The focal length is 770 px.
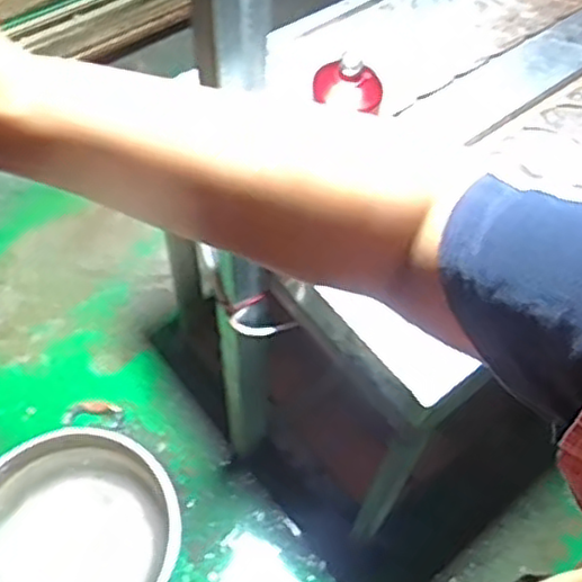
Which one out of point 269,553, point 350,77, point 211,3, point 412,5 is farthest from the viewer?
point 269,553

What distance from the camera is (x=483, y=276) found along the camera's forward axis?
31.1 centimetres

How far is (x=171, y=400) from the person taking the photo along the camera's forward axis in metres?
1.498

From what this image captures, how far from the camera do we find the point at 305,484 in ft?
4.682

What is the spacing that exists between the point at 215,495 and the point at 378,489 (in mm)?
293

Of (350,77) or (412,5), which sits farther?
(412,5)

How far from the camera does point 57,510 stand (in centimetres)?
123.5

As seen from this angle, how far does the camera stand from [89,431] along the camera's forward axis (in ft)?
4.121

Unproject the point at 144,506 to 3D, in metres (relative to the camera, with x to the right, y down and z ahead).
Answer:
(-0.234, 0.344, 1.267)

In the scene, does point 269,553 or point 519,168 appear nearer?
point 519,168

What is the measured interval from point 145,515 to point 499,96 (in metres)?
0.847

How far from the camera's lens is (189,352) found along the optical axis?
1505mm

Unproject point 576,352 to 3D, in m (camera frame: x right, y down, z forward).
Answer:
(0.103, 0.022, 0.274)

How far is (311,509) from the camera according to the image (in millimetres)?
1393

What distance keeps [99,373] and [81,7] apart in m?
0.821

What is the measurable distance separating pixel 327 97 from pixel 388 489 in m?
0.831

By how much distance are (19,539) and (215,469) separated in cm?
34.4

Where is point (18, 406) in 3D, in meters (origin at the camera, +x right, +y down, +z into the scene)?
(-0.508, 0.215, 1.470)

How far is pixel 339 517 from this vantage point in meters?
1.413

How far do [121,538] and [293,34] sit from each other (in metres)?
0.831

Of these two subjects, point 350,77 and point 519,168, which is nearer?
point 350,77

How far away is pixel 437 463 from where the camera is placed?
4.513 feet

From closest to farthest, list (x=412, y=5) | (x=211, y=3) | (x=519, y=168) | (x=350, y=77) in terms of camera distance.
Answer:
(x=211, y=3)
(x=350, y=77)
(x=519, y=168)
(x=412, y=5)
